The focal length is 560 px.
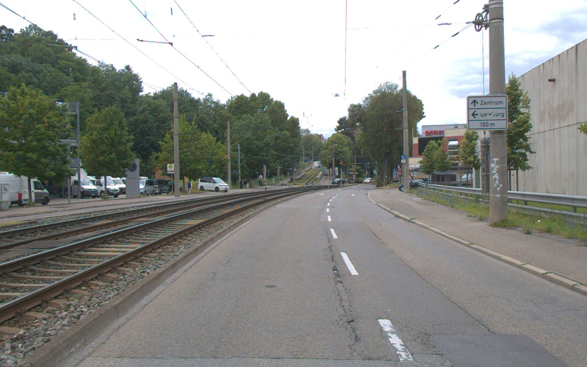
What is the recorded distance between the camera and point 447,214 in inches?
889

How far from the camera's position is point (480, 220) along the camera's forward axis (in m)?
18.8

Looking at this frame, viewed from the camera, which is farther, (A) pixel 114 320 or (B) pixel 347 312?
(B) pixel 347 312

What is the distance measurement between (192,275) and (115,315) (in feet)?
9.88

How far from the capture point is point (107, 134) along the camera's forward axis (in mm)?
49215

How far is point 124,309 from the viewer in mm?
6278

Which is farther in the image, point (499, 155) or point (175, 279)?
point (499, 155)

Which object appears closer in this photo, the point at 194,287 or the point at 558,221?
the point at 194,287

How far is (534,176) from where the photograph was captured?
110 ft

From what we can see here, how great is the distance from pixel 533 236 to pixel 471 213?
28.6 feet

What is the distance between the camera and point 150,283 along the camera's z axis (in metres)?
7.55

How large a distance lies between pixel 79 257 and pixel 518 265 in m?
8.52

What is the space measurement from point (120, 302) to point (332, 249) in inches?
283

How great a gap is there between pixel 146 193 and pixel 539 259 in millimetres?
49476

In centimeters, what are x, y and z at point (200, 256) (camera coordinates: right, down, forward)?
(-182, 136, 1106)

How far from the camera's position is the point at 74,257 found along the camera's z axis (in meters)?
11.3

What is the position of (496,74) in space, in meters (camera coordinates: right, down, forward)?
(6.18, -3.16, 17.12)

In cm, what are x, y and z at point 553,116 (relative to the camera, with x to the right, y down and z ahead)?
(1406, -342, 3033)

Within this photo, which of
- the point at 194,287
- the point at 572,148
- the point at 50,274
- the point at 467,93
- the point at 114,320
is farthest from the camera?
the point at 572,148

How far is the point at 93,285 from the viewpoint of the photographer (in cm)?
821

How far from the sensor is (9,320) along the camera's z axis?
6.14 meters

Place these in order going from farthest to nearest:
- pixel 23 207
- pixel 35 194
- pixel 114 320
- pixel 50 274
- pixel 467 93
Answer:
pixel 35 194
pixel 23 207
pixel 467 93
pixel 50 274
pixel 114 320

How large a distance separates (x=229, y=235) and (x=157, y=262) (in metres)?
5.06
